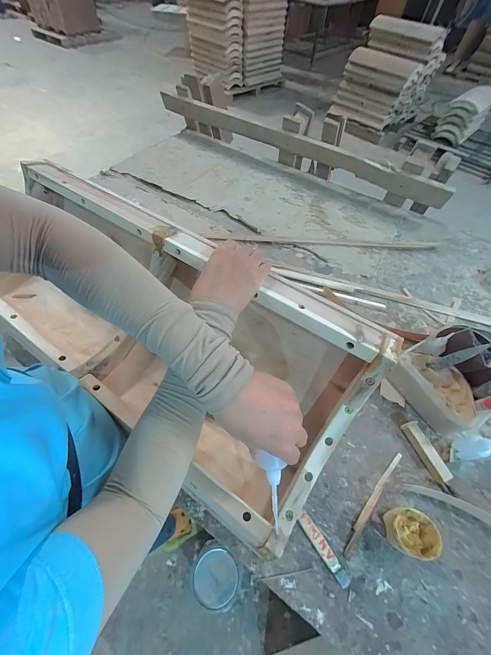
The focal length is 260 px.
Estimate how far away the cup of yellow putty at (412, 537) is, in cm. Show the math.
Opposite edges: (382, 515), (442, 549)
True span across the line of sight ≈ 9.9 cm
Apparent span = √((442 − 382)² + (549 − 515)²) = 69 px
Distance from the camera = focal length × true span / apparent span = 260 × 9.9 / 69 = 37.3 cm
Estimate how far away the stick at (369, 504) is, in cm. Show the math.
Opposite edges: (400, 453), (343, 555)
True span across the line of sight ≈ 18.7 cm
Apparent span = √((400 − 343)² + (555 − 453)²) = 117 px
Distance from the camera = focal length × true span / apparent span = 260 × 18.7 / 117 = 41.6 cm
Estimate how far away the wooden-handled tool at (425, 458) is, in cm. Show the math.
Opposite edges: (405, 422), (456, 496)
True span across the line of sight ≈ 15.3 cm
Apparent span = √((456 − 405)² + (496 − 422)²) = 90 px
Distance from the camera = focal length × true span / apparent span = 260 × 15.3 / 90 = 44.2 cm
